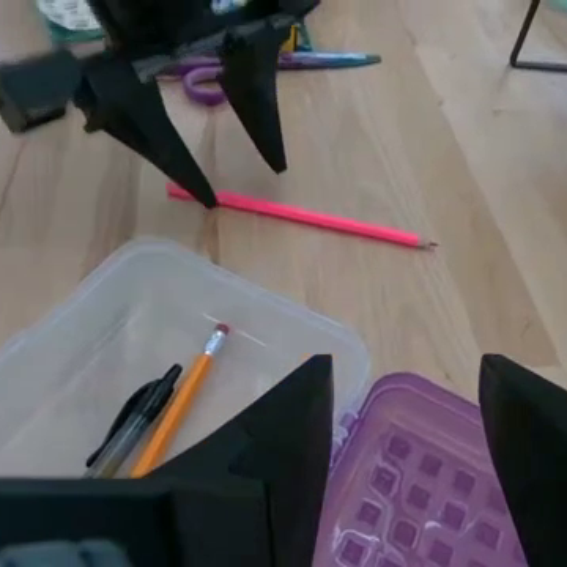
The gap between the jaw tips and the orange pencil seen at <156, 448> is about 151 mm.
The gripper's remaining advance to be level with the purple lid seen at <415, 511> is 76 mm.
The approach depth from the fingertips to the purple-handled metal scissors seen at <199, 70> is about 324 mm.
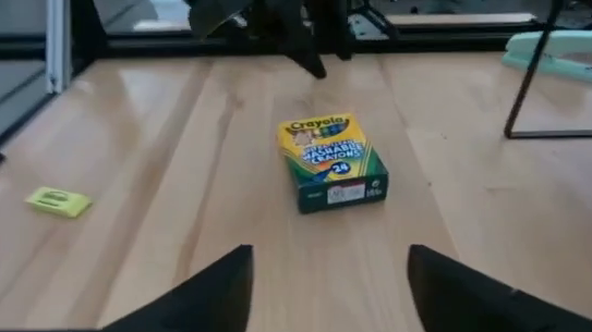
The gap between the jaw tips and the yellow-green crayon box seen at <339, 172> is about 168 mm.
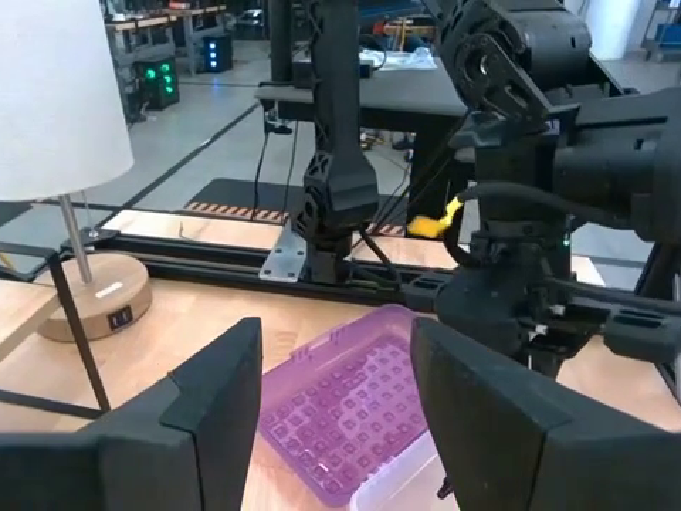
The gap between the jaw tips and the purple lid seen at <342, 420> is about 324 mm.
